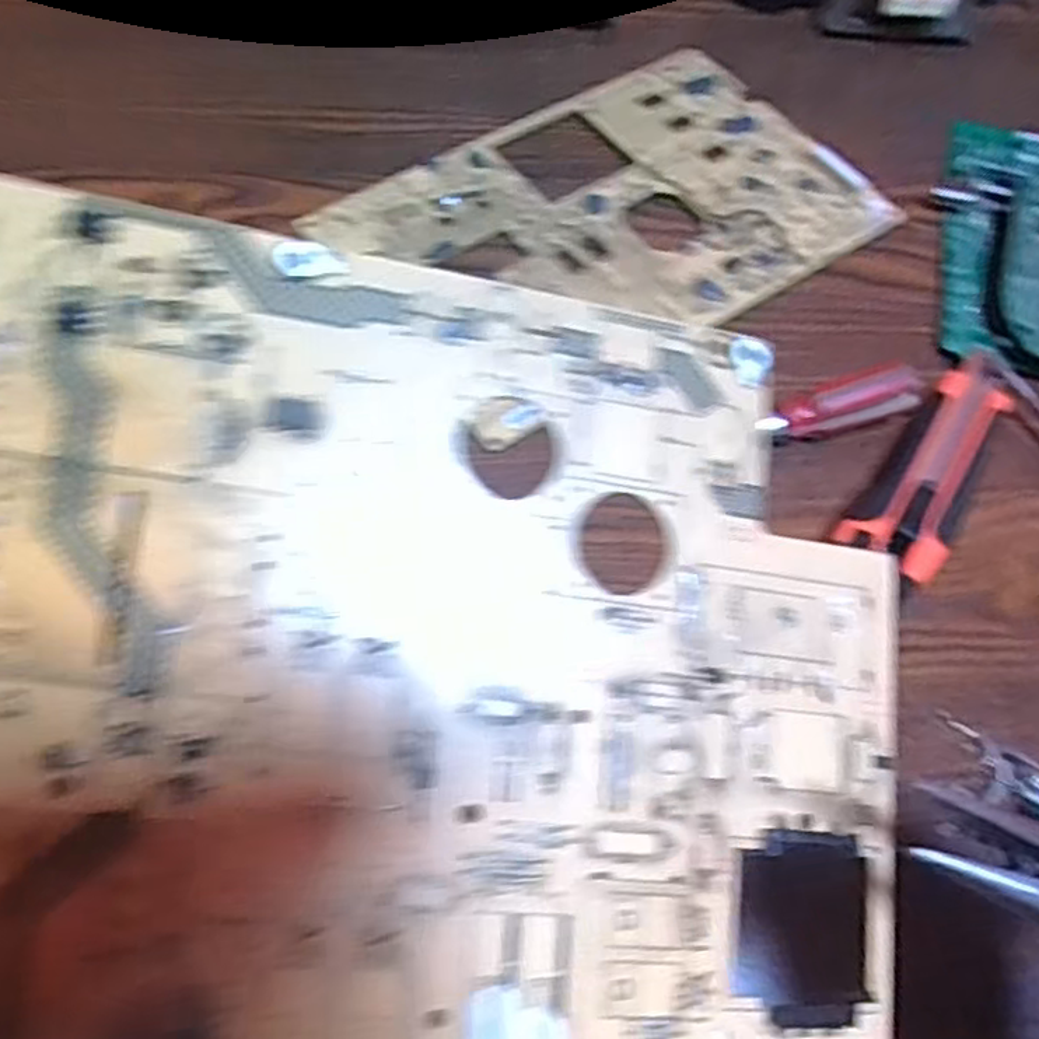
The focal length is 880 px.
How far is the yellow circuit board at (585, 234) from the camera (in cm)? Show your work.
Edges: (295, 227), (902, 215)
Actual span across the view ≈ 31.5 cm
Apparent span = √((902 − 295)² + (227 − 215)²) = 607 px
Distance = focal length × actual span ÷ apparent span = 880 × 31.5 ÷ 607 = 45.7 cm
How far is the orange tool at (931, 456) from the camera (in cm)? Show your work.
Edges: (984, 358), (847, 546)
Actual span across the view ≈ 10.3 cm
Apparent span = √((984 − 847)² + (546 − 358)²) = 233 px
Distance = focal length × actual span ÷ apparent span = 880 × 10.3 ÷ 233 = 38.9 cm
